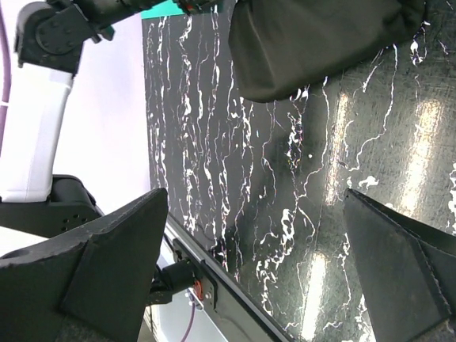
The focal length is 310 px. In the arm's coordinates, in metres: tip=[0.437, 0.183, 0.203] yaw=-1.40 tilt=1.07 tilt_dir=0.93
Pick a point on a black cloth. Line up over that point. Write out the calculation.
Black cloth: pixel (312, 19)
Spot straight below the gripper: (428, 152)
Gap right in the picture ≈ -0.098 m
Gap up in the picture ≈ 0.120 m
Picture right, in the arm's axes = (cos(yaw), sin(yaw)) = (cos(-1.40), sin(-1.40)) = (0.170, -0.985)
Picture up, in the arm's axes = (-sin(yaw), cos(yaw)) = (0.985, 0.170)
Move = gap right * picture right + gap up * picture up = -0.098 * (0.170, -0.985) + 0.120 * (0.985, 0.170) = (0.102, 0.117) m
Goal = tip + move = (0.437, 0.183) + (0.102, 0.117) = (0.539, 0.300) m
Length of the move = sqrt(0.102^2 + 0.117^2) = 0.155 m
Lined up before the move (within 0.02 m)? 0.155 >= 0.02, so no
